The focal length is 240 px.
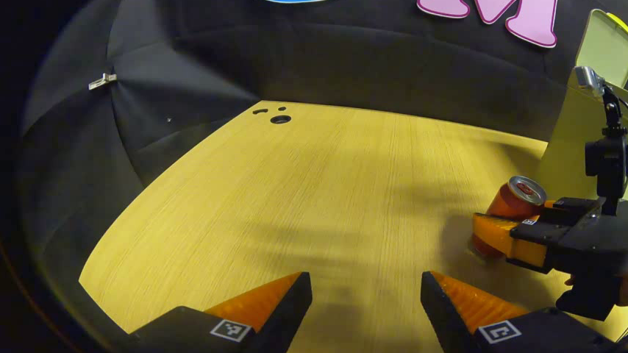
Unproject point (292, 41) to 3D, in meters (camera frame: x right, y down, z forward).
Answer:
(-0.071, -0.366, 0.485)

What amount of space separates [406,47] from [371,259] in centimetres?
48.9

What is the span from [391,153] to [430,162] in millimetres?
81

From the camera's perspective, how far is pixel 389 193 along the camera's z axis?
0.352 m

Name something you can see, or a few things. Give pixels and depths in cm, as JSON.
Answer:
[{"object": "worktop", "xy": [305, 196], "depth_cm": 35.5}]

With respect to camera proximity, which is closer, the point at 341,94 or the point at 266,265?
the point at 266,265

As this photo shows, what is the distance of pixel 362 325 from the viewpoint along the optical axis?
0.191 m

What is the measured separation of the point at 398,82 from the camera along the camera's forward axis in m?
0.503

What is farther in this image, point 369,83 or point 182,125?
point 182,125

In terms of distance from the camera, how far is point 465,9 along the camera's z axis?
29.6cm

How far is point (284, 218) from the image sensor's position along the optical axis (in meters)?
0.319

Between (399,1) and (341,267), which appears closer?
(341,267)

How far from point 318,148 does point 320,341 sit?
1.241ft

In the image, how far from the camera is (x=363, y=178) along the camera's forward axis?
0.386 metres

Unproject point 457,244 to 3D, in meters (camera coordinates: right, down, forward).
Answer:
(0.186, 0.106, 0.260)

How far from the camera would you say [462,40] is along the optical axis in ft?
1.174

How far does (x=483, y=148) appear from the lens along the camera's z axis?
0.456m
